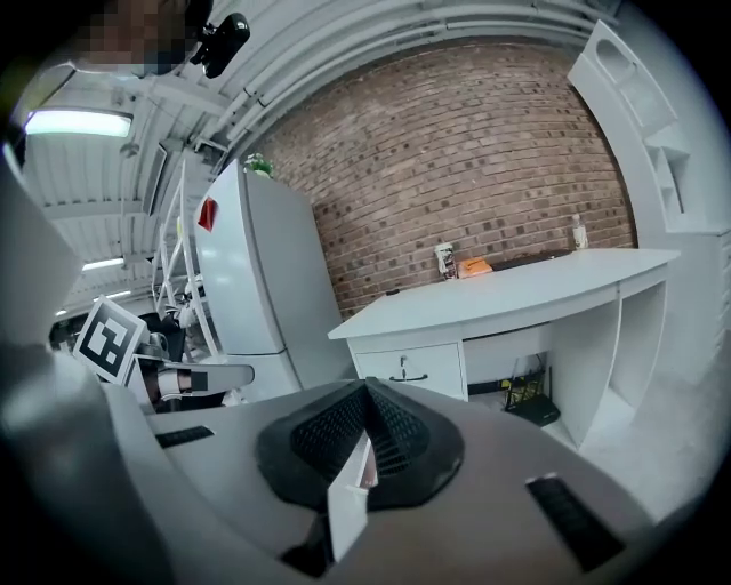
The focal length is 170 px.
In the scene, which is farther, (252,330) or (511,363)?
(511,363)

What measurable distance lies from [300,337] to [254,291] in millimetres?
283

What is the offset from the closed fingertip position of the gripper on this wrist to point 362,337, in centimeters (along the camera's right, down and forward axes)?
(-0.6, 7.2, 38.4)

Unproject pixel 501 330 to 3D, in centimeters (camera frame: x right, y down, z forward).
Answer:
(33.4, 9.0, 36.1)

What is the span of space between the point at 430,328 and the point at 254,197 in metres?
0.829

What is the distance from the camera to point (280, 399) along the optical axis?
7.3 centimetres

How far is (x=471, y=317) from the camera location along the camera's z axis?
32.0cm

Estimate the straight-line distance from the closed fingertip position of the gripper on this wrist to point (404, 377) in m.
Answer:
0.419

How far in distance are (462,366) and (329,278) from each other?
0.866m

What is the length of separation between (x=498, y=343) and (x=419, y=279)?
1.711 feet

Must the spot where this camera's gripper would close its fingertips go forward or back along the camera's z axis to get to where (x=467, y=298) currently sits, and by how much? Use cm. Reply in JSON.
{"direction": "forward", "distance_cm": 33.5}

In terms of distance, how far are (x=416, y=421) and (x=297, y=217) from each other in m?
1.018

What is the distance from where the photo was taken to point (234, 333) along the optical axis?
2.224 feet

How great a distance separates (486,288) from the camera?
48.3cm

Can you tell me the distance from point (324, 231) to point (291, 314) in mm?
631

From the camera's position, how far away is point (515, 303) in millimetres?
298

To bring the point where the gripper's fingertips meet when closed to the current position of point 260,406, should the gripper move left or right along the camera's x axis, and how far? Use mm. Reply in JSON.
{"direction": "left", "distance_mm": 42}

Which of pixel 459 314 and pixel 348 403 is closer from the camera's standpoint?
pixel 348 403

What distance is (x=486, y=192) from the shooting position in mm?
717

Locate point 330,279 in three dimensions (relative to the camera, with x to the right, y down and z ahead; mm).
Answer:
(-245, -101, 1137)

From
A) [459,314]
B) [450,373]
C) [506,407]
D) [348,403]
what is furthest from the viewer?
[506,407]

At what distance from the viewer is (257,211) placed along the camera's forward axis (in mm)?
610

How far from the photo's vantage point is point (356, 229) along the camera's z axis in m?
1.006

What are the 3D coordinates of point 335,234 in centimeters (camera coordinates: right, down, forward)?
(-20.5, -38.3, 106.4)

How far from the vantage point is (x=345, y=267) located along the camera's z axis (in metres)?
1.081

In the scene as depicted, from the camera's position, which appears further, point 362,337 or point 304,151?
point 304,151

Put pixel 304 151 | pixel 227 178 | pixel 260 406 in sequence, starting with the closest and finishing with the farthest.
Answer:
pixel 260 406, pixel 227 178, pixel 304 151
